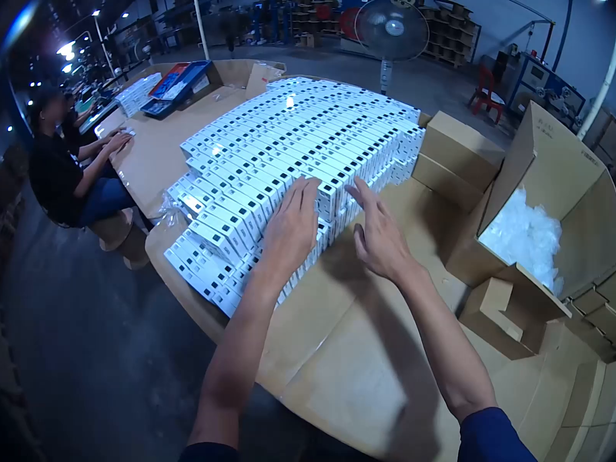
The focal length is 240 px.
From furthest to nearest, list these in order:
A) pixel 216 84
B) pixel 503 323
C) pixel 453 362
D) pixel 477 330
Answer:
pixel 216 84, pixel 477 330, pixel 503 323, pixel 453 362

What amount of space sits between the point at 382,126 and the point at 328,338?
0.501m

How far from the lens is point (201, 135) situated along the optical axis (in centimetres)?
55.6

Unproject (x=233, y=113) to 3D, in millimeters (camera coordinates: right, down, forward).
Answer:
(-219, -339, 603)

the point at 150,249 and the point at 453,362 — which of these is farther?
the point at 150,249

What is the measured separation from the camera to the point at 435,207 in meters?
0.594

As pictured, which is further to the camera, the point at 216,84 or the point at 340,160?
the point at 216,84

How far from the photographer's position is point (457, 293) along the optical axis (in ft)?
1.522

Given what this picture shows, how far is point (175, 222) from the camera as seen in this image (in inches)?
24.83

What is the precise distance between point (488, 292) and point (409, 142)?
1.302ft

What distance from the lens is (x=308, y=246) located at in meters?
0.363

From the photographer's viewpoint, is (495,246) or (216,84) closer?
(495,246)

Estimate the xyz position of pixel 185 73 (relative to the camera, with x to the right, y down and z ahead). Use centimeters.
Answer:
(-81.8, -101.6, 113.6)

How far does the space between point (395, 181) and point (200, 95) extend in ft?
4.058

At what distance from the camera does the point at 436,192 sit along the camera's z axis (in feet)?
2.050

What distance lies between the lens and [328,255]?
0.552 meters

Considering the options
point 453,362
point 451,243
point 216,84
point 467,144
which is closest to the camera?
point 453,362

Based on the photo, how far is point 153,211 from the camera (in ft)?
2.163

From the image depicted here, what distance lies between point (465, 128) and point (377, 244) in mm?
435

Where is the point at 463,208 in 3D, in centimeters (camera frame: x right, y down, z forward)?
(45.6, -6.8, 59.0)

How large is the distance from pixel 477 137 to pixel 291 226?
0.513 meters

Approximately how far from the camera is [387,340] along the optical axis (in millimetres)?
429

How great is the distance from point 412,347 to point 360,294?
0.538 feet
